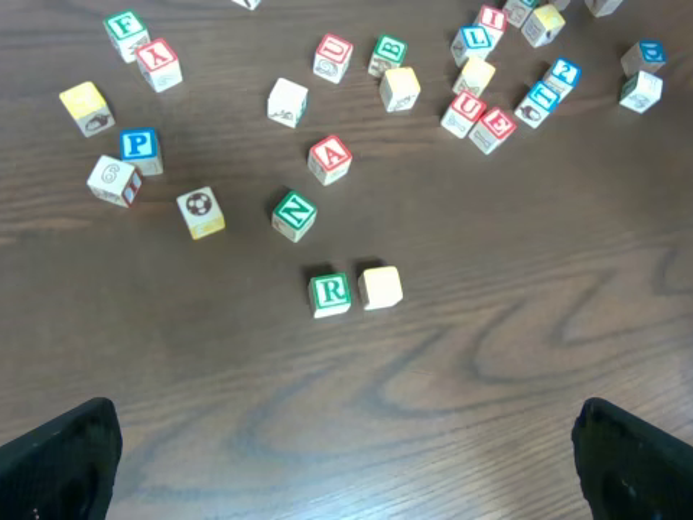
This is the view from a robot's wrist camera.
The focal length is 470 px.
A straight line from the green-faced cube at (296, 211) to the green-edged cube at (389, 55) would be 20.1 cm long.
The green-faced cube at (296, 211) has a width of 3.9 cm.
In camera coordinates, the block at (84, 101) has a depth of 41.2 cm.
